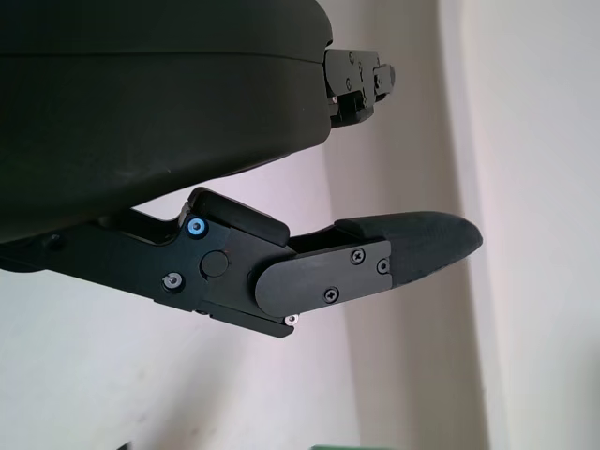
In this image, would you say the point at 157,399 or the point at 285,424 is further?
the point at 285,424

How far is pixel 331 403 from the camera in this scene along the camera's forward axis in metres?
0.511

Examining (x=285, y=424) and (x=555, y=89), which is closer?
(x=285, y=424)

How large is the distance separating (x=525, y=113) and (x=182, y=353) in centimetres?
52.5

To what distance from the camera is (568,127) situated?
1.629 feet

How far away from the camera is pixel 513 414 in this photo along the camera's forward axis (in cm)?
59.0

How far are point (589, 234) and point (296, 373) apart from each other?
455 mm

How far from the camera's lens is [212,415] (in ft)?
0.853

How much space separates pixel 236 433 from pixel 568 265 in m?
0.516

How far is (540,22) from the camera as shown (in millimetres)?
473

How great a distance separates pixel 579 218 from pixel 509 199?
0.099 metres

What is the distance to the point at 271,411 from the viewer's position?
34.6cm

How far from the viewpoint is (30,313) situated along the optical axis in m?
0.151

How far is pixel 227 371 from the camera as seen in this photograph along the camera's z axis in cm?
28.4

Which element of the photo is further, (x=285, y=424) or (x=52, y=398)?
(x=285, y=424)

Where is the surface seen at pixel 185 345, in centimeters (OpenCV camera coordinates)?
(-7.5, 8.2, 24.1)

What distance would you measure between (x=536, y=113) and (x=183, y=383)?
0.543 meters

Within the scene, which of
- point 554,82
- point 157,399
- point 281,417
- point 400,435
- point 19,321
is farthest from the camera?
point 400,435

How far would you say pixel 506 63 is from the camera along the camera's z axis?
0.492m

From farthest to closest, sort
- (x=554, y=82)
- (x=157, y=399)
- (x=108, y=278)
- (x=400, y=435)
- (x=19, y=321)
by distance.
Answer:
(x=400, y=435)
(x=554, y=82)
(x=157, y=399)
(x=19, y=321)
(x=108, y=278)

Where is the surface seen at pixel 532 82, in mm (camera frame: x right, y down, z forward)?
(314, -188, 492)

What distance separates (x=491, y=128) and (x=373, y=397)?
0.461 meters

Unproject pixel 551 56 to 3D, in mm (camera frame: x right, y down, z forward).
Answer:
(333, -218, 481)
